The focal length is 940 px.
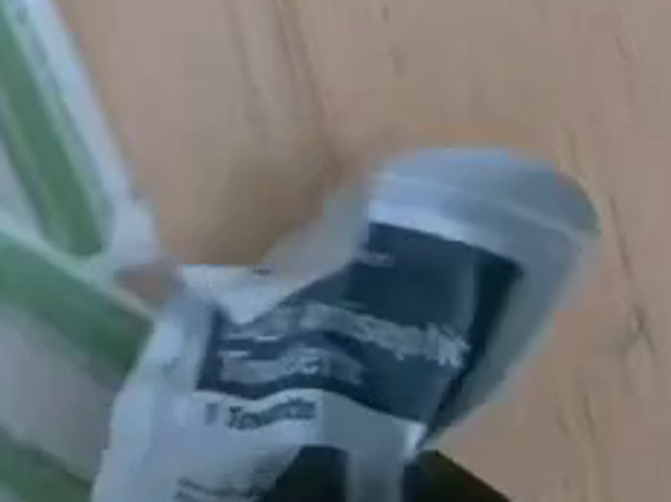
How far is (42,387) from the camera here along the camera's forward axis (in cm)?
11.2

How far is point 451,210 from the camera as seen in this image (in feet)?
0.34

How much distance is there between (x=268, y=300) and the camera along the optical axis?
10.6cm

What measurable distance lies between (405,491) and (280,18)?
57 millimetres

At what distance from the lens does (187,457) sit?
0.10 meters

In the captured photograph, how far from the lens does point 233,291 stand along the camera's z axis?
0.11 m

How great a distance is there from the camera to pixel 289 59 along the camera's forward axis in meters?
0.11

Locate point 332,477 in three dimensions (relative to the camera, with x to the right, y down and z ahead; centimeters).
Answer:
(0.0, 2.3, 9.5)

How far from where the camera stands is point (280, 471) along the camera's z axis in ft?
0.34

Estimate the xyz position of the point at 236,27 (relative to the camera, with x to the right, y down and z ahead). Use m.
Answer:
(-0.012, -0.026, 0.113)

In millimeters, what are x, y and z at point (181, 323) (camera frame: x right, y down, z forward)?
(-18, 8, 107)

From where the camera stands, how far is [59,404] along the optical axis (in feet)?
0.37

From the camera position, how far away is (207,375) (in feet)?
0.35
